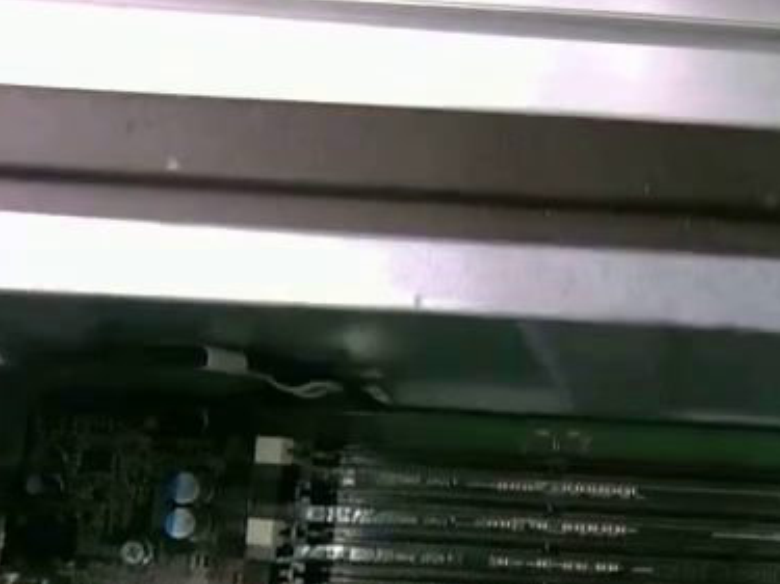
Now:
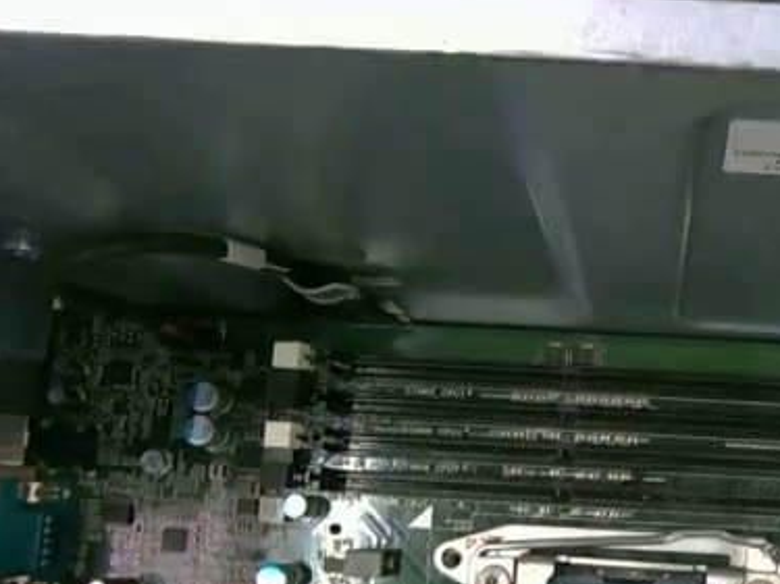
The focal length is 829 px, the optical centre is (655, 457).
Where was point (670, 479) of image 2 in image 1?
[659, 569]
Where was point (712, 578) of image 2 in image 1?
out of view
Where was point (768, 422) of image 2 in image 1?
[757, 513]
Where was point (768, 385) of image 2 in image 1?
[757, 475]
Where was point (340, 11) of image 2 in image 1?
[309, 266]
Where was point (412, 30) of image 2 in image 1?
[385, 287]
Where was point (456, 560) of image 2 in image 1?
out of view
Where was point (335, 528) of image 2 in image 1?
out of view
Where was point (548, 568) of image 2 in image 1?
out of view
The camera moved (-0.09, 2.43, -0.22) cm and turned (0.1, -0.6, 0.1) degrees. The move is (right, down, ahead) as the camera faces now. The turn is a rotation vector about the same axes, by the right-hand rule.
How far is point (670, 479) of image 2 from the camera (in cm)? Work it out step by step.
Match in image 1: (659, 569)
Lens distortion: small
With the camera's turn undone = (659, 569) rotated by (-0.1, 0.6, -0.1) degrees = (668, 570)
Disparity in y = 570 - 479 = 91 px
Pixels from centre = 570 - 457 = 113 px
Depth = (focal length × move down - pixels from centre × move ahead) / disparity = (829 × 2.43 - 113 × (-0.22)) / 91 = (2014.47 - (-24.86)) / 91 = 2039.33 / 91 = 22.4 cm
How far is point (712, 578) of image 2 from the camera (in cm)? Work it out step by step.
Match in image 1: out of view, so can't triangulate
Depth by eye ≈ 21.3 cm
